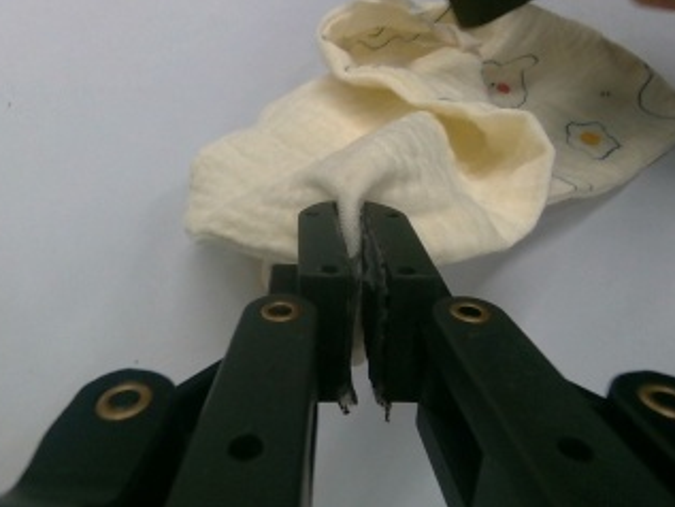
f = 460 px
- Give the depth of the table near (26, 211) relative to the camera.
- 20.3 centimeters.
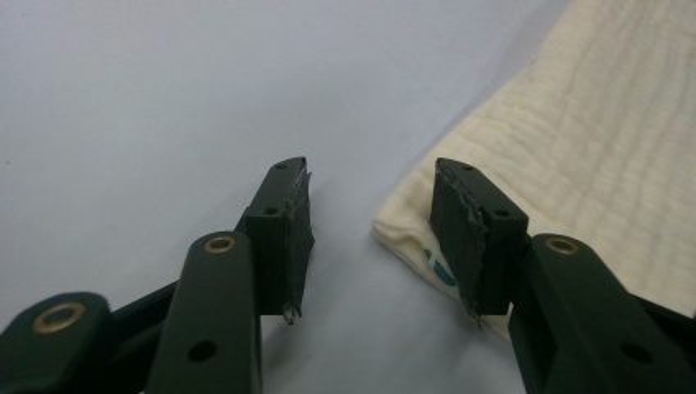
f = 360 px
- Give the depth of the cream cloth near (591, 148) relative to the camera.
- 13.0 centimeters.
